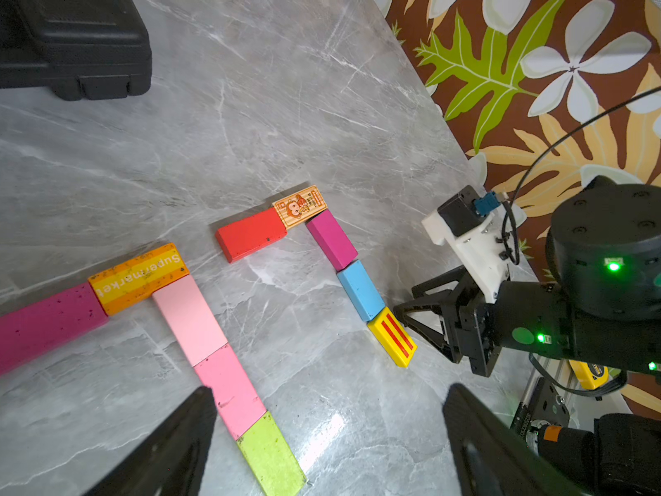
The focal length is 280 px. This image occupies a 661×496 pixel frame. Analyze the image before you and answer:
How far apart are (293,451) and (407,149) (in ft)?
1.325

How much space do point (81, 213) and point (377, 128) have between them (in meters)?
0.368

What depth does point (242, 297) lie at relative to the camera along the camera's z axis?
253 mm

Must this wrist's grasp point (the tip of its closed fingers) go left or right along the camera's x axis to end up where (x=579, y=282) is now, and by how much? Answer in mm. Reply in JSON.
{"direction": "right", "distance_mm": 155}

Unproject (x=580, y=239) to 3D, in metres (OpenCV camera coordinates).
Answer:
(0.148, -0.005, 0.165)

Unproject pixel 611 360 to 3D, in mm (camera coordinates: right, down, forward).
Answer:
(197, 74, 196)

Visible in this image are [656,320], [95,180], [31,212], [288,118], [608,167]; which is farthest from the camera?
[608,167]

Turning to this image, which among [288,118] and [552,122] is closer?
[288,118]

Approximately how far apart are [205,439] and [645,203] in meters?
0.245

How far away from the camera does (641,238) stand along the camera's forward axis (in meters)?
0.148

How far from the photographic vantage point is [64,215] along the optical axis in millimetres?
205

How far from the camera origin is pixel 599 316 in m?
0.180

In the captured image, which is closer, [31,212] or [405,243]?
[31,212]

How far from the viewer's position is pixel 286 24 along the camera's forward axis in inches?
15.26

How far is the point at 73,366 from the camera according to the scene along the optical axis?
0.606ft

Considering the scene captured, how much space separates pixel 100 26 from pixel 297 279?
9.32 inches

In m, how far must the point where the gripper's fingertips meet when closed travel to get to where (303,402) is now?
0.178

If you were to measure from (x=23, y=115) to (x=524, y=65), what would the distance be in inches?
25.55

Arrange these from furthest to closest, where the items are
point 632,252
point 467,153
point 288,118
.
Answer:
point 467,153, point 288,118, point 632,252

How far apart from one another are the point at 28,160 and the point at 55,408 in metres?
0.165

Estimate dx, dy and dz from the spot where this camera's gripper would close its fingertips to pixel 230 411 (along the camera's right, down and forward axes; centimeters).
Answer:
(-7.4, 6.6, 11.4)

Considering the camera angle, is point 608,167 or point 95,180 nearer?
point 95,180

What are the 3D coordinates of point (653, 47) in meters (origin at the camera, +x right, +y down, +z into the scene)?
(0.424, -0.247, 0.364)

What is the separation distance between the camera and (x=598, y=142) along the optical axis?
43.9cm

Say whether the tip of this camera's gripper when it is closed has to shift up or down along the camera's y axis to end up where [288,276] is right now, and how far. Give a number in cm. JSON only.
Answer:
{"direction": "up", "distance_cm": 2.2}

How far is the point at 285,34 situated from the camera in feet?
1.252

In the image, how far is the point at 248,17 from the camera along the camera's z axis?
35.6 centimetres
